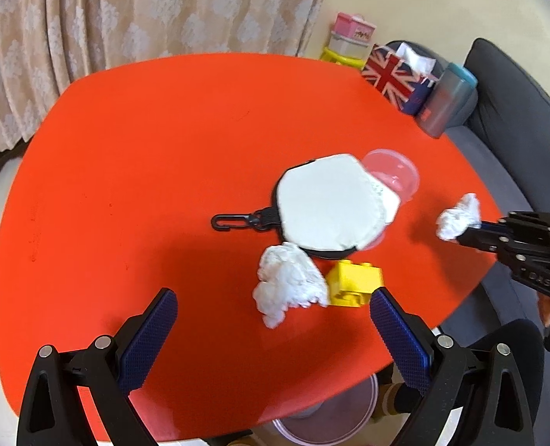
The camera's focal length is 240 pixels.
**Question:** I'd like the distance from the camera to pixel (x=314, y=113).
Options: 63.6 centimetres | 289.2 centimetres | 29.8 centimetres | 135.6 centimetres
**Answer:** 29.8 centimetres

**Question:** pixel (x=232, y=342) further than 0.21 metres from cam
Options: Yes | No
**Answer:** No

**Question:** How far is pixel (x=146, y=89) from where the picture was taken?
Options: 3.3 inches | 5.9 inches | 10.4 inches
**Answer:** 10.4 inches

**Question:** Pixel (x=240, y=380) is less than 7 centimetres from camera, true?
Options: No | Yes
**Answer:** No

